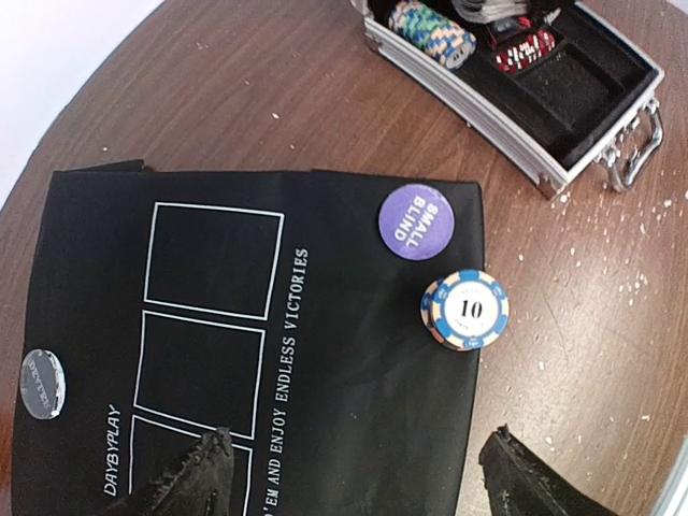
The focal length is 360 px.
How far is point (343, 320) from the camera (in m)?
0.218
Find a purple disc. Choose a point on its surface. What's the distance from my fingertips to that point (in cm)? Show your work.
Where the fingertips would meet: pixel (357, 453), depth ≈ 9.3 cm
Purple disc: pixel (416, 215), depth ≈ 21.9 cm
Forward = object depth − fingertip depth = 21.9 − 9.3 = 12.6 cm
Right of the fingertips ≈ 3.7 cm
Down from the fingertips ≈ -8.5 cm
Distance = √(forward² + right² + down²) = √(12.6² + 3.7² + (-8.5)²) = 15.6 cm
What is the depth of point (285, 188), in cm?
23.9
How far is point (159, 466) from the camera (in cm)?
20.2
